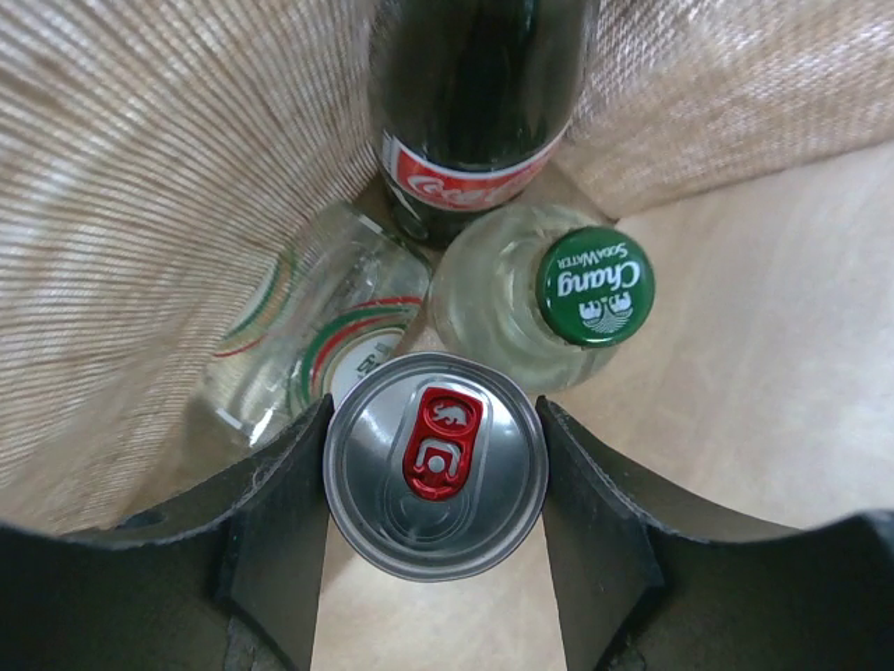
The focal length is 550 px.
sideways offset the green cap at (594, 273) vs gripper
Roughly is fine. Right 3 cm
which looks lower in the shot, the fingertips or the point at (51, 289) The fingertips
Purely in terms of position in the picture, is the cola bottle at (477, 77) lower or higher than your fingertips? Higher
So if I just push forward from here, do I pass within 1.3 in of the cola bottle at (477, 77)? No
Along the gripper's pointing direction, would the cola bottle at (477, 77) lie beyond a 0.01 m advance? Yes
